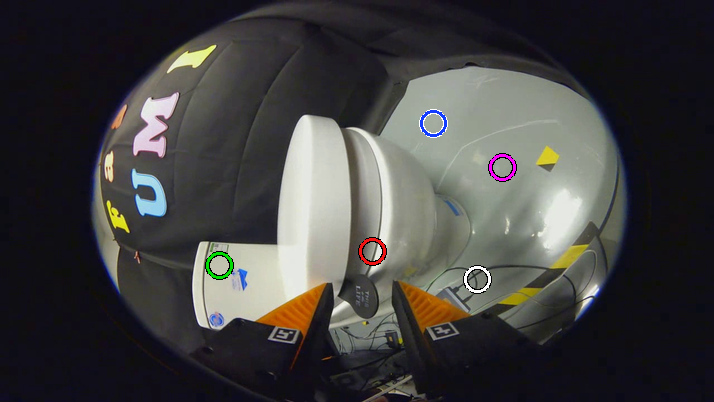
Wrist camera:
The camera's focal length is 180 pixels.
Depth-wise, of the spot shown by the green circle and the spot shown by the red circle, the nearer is the spot shown by the red circle.
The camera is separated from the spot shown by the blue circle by fifty-five centimetres.
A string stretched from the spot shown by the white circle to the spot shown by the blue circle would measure fifty-eight centimetres.
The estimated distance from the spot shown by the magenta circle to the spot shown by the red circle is forty-three centimetres.
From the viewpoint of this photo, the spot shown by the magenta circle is thirty-five centimetres away.
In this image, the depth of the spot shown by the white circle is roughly thirty-four centimetres.
